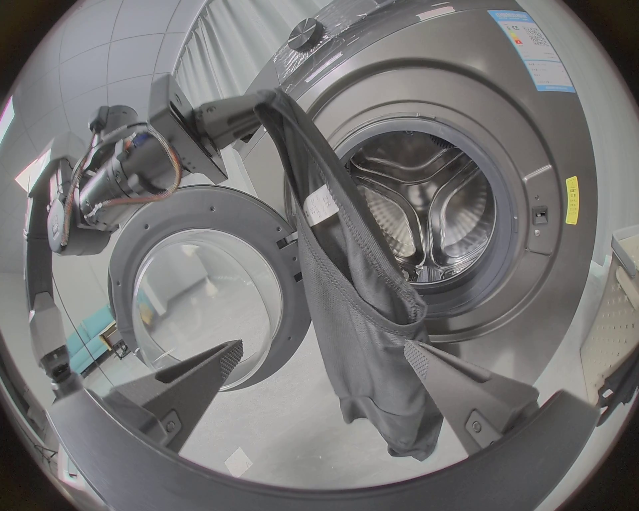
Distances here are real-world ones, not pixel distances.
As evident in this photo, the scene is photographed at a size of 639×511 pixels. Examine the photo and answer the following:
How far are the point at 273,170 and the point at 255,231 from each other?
132mm

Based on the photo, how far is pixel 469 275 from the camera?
0.244 meters

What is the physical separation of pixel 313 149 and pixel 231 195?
250 mm

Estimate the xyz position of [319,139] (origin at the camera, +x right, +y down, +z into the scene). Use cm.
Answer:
(-0.1, -7.9, 10.6)

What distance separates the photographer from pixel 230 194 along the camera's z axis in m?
0.292

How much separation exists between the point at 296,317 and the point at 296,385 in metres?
0.394

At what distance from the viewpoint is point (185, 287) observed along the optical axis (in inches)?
11.98

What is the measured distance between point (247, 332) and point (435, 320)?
384mm

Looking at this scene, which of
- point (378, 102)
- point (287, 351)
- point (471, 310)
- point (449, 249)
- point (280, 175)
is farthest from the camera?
point (449, 249)

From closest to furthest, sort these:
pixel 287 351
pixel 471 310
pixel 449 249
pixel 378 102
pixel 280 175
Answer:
pixel 378 102 → pixel 471 310 → pixel 280 175 → pixel 287 351 → pixel 449 249

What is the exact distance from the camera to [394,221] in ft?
1.726

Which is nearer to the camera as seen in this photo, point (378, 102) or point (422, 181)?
point (378, 102)

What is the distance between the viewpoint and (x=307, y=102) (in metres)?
0.210

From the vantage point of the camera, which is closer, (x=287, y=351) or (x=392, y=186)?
(x=287, y=351)

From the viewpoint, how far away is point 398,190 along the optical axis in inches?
18.26

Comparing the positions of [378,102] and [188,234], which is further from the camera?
[188,234]

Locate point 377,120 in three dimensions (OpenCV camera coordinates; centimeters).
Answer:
(7.3, -17.2, 18.1)

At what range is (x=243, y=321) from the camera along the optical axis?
0.347 m

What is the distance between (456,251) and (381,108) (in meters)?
0.463

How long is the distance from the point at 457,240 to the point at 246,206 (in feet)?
1.834

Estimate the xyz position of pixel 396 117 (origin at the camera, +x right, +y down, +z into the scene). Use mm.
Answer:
(93, -167, 166)

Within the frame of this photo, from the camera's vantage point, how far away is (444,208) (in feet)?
1.333

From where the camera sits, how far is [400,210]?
0.494 m
